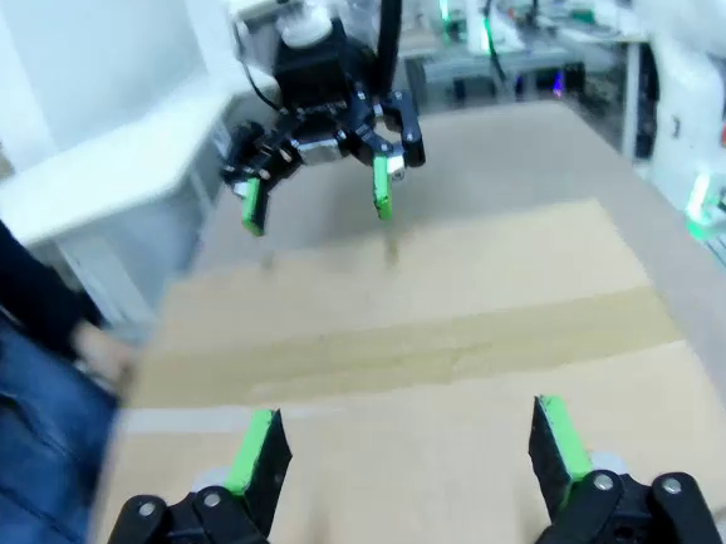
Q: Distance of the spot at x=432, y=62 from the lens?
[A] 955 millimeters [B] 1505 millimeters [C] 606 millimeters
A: B
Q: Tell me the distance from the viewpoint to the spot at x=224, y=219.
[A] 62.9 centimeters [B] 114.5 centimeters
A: A
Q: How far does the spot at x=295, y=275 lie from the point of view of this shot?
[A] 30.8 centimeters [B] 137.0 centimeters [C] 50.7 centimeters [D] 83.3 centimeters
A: A
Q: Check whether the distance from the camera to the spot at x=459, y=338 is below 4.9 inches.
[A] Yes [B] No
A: B
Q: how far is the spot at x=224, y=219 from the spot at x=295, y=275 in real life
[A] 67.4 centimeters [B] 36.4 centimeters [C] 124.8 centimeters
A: B
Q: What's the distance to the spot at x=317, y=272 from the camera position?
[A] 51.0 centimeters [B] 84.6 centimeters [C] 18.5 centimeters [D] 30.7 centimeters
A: D
